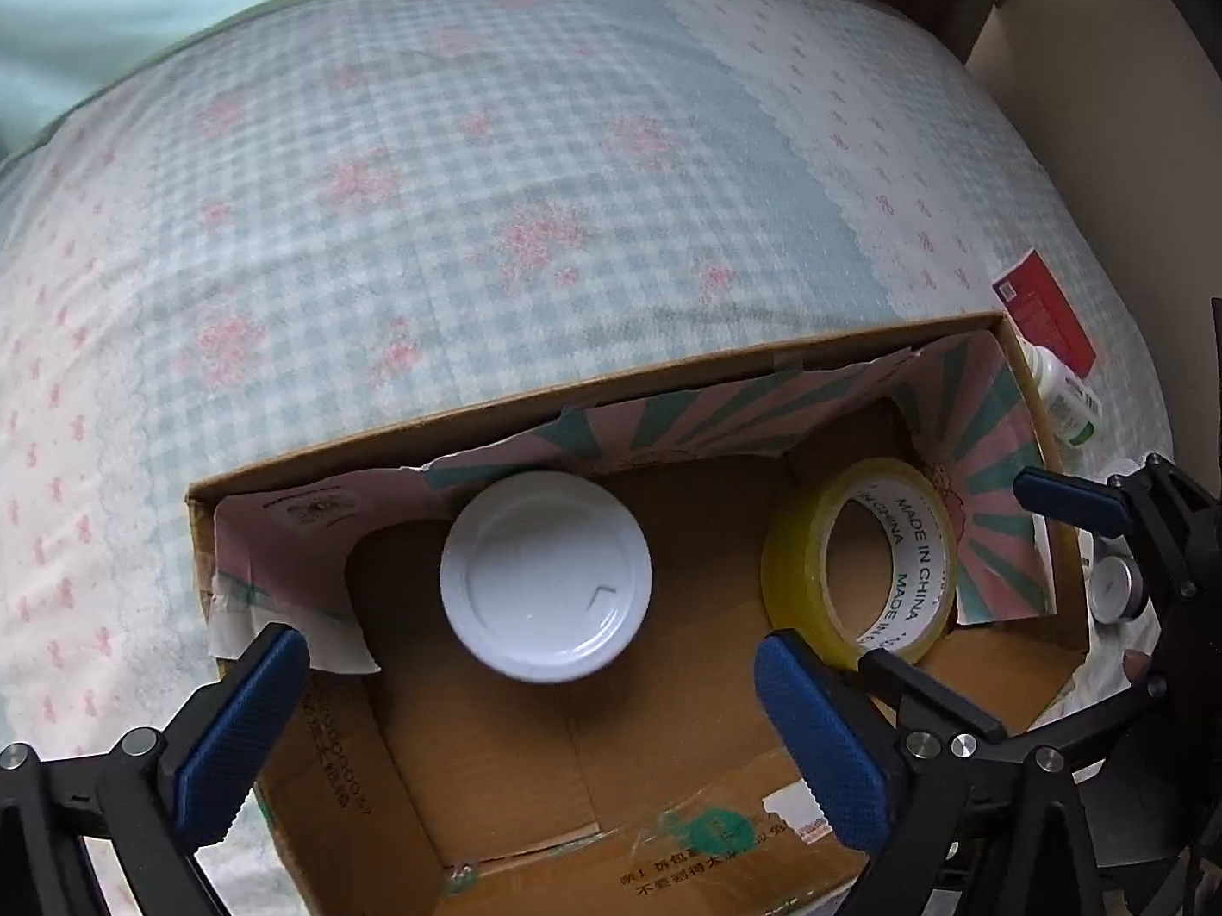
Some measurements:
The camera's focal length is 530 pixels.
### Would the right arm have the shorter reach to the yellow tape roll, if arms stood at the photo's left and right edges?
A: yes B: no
A

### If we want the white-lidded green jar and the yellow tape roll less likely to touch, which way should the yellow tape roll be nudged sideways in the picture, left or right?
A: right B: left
A

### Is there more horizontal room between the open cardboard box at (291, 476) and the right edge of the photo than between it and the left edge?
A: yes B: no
A

